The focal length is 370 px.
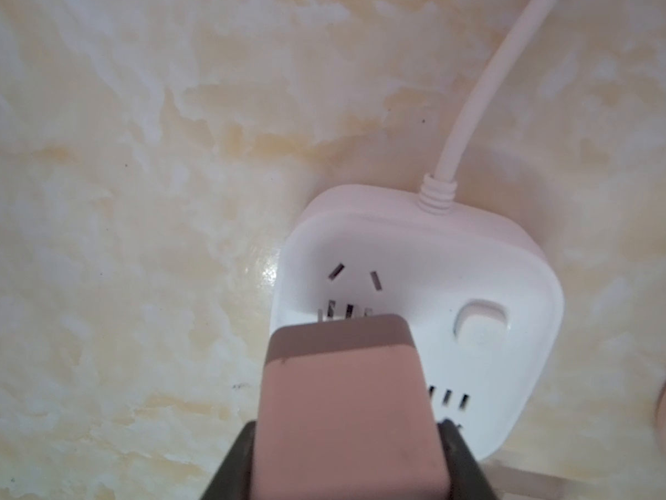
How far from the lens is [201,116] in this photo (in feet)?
0.462

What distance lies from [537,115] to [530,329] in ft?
0.220

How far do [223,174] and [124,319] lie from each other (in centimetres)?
9.5

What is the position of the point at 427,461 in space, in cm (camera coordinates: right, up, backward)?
(1.9, -3.9, -7.4)

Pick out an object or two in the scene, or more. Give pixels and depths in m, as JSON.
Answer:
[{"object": "pink plug block", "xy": [338, 417], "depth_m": 0.084}, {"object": "white square power strip", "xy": [482, 267], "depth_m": 0.115}]

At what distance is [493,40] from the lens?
0.114m

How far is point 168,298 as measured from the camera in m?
0.181

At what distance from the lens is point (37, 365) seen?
21.7cm

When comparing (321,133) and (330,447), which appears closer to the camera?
(330,447)

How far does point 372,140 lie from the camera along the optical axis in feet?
0.438

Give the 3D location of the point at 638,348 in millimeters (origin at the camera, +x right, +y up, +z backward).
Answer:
(127, -38, -151)

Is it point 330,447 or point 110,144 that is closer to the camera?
point 330,447

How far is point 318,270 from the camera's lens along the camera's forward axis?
4.96 inches

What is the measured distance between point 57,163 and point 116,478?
196 millimetres

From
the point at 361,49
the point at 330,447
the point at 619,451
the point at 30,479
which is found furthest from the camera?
the point at 30,479

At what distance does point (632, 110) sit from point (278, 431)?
5.47 inches

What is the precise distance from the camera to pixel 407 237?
11.5cm

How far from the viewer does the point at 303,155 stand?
0.140 metres
